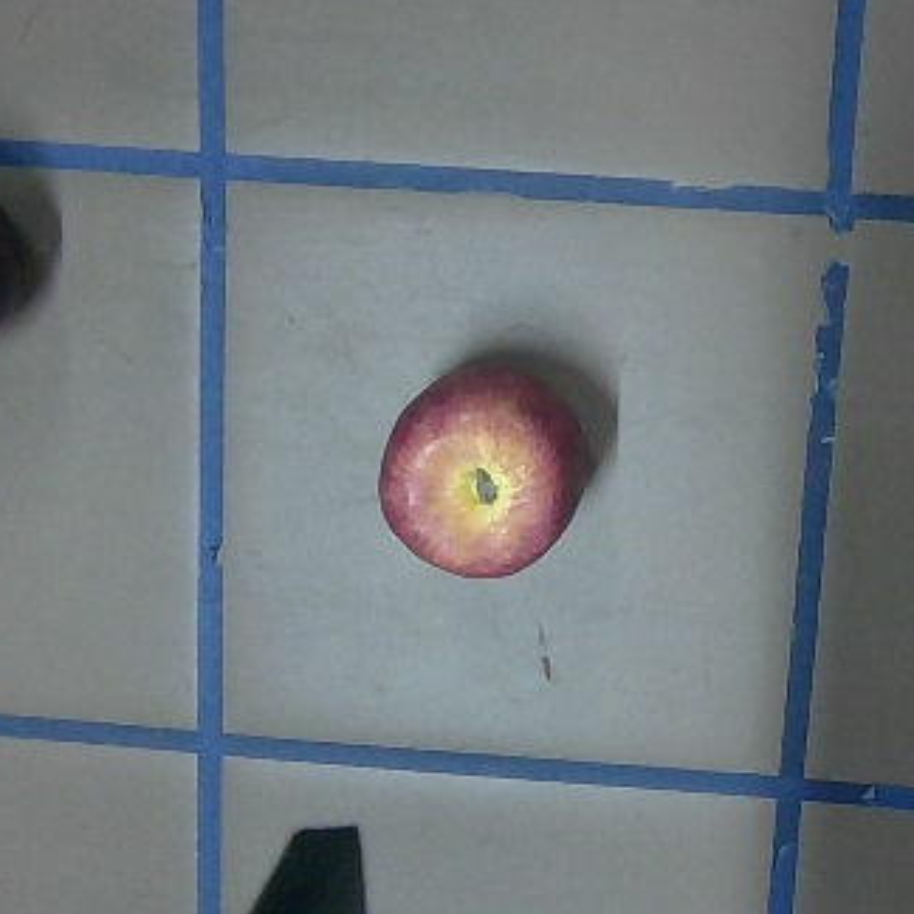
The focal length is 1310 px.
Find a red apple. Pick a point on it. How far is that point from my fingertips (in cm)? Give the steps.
Where the fingertips would meet: at (755, 849), depth ≈ 16.0 cm
Red apple: at (486, 458), depth ≈ 45.7 cm
Forward = object depth - fingertip depth = 45.7 - 16.0 = 29.7 cm
Right of the fingertips ≈ -7.1 cm
Down from the fingertips ≈ -3.0 cm
Distance = √(forward² + right² + down²) = √(29.7² + (-7.1)² + (-3.0)²) = 30.7 cm
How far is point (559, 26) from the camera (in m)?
0.483
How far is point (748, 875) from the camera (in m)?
0.537
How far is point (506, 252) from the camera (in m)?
0.500
